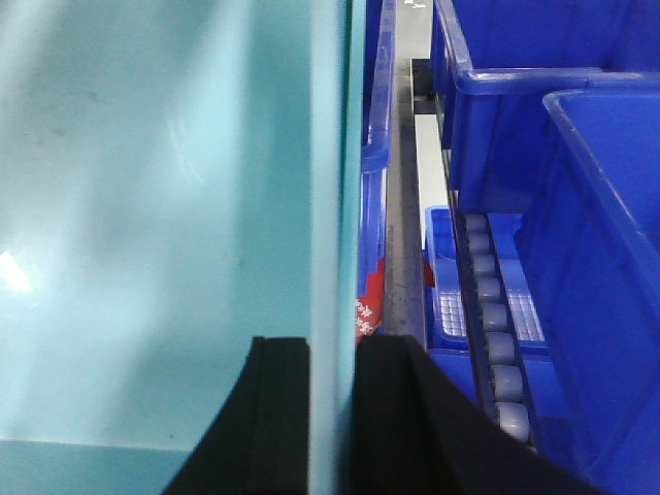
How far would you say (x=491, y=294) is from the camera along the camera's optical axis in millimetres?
520

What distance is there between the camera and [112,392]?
0.743ft

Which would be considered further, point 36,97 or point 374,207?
point 374,207

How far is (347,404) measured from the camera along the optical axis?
0.323 feet

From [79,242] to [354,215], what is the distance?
156 mm

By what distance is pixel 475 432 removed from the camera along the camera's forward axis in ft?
0.26

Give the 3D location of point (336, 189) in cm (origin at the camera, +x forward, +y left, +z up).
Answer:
(12.9, -0.2, 1.1)

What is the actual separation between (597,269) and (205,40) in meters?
0.30

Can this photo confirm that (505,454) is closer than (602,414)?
Yes

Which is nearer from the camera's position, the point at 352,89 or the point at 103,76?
the point at 352,89

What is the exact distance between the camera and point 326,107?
0.447 ft

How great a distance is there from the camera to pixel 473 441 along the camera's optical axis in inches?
2.99

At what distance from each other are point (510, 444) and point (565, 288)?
0.39 meters

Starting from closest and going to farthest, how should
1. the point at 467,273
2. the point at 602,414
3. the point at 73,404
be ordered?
the point at 73,404
the point at 602,414
the point at 467,273

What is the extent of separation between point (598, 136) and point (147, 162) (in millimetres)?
427

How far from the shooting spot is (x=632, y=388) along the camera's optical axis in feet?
1.03

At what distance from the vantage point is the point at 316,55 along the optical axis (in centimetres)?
13.9

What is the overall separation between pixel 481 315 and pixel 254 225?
341 millimetres

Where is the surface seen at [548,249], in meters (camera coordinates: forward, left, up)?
(0.463, -0.199, -0.017)

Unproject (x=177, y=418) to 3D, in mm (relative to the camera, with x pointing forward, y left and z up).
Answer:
(229, 68, -84)

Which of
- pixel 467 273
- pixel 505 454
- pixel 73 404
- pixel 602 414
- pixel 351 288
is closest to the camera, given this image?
pixel 505 454

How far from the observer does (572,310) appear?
0.41 metres

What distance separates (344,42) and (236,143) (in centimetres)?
10.7
